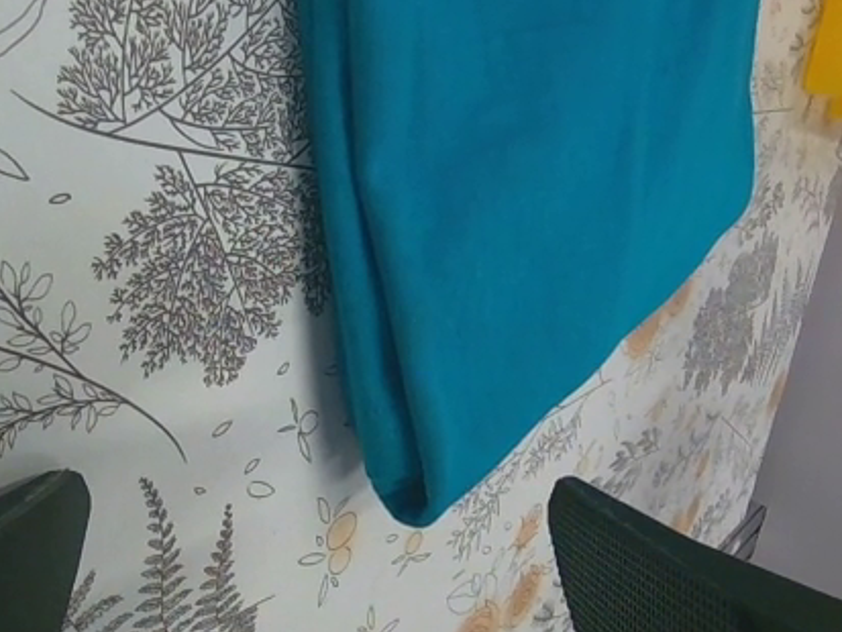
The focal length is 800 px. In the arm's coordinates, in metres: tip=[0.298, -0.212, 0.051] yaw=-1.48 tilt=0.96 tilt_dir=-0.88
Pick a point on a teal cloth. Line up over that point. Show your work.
Teal cloth: at (527, 62)
Going straight down, the gripper lands at: (184, 436)
Gap right in the picture: about 0.087 m
Gap up in the picture: about 0.074 m
Picture right, in the arm's axes = (cos(yaw), sin(yaw)) = (cos(-1.48), sin(-1.48)) = (0.091, -0.996)
Picture up, in the arm's axes = (-sin(yaw), cos(yaw)) = (0.996, 0.091)
Move = gap right * picture right + gap up * picture up = 0.087 * (0.091, -0.996) + 0.074 * (0.996, 0.091) = (0.082, -0.080) m
Goal = tip + move = (0.298, -0.212) + (0.082, -0.080) = (0.380, -0.292) m
Distance to move = sqrt(0.082^2 + (-0.080)^2) = 0.115 m
Lined up before moving (within 0.02 m)? 0.115 >= 0.02, so no
